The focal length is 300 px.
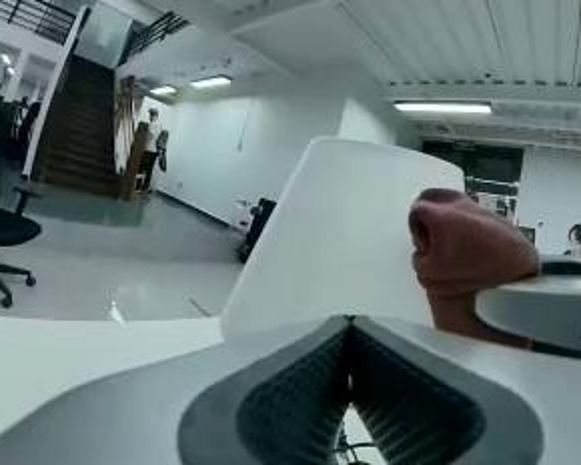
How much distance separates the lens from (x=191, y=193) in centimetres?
513.0

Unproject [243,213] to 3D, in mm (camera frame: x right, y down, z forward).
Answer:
(-617, -240, 3992)

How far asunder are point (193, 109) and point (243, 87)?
1335 mm

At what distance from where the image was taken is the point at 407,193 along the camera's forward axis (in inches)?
7.78

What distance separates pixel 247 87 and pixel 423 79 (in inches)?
106.07

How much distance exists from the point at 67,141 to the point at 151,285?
11.402 ft

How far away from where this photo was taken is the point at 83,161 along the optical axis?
444.0 cm

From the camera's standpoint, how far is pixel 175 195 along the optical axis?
5436mm

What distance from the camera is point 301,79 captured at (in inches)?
146.71

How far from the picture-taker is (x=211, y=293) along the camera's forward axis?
279.6 centimetres

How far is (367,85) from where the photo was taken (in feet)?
11.361

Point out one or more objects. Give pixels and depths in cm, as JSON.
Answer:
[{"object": "cloth", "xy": [473, 245], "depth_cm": 13.1}, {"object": "lamp", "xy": [343, 215], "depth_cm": 20.5}]

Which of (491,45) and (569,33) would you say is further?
(491,45)

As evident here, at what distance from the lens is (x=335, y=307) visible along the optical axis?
200mm

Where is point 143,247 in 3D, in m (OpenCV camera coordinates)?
(-1.553, 0.191, 3.166)

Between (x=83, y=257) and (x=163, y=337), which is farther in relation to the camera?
(x=83, y=257)

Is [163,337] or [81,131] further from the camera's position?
[81,131]

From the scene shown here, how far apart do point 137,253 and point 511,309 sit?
3478mm
